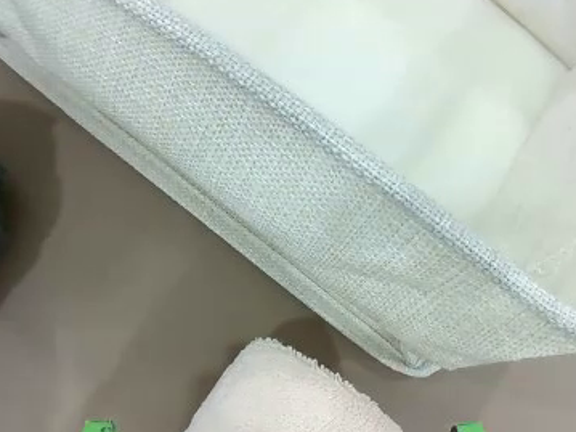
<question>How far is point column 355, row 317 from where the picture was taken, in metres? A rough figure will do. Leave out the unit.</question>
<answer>0.23</answer>
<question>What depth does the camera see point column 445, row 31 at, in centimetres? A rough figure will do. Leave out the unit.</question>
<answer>29</answer>
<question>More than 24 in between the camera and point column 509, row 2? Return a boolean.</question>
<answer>false</answer>
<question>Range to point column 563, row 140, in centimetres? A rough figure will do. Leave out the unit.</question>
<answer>25</answer>
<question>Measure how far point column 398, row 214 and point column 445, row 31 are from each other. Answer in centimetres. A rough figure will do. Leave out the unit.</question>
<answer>18</answer>
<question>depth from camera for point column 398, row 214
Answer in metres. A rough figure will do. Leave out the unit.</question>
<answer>0.14</answer>
